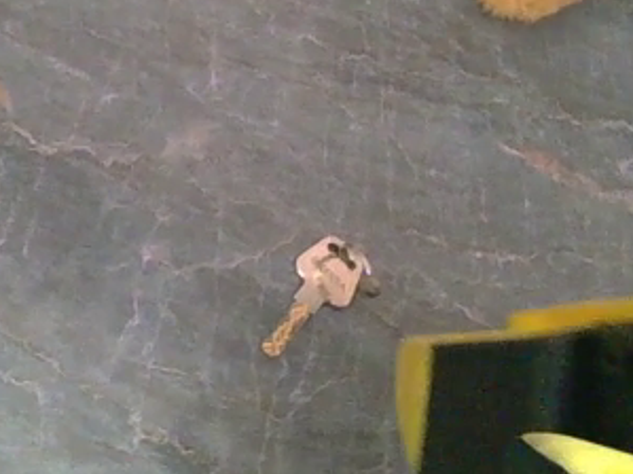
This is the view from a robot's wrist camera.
> i need the depth for the spot at column 280, row 261
302mm
> What depth does the camera see the spot at column 250, row 426 at?
279mm
> Please compare the spot at column 123, row 20 and the spot at column 390, row 30 and say which is nearer to the camera.
the spot at column 123, row 20
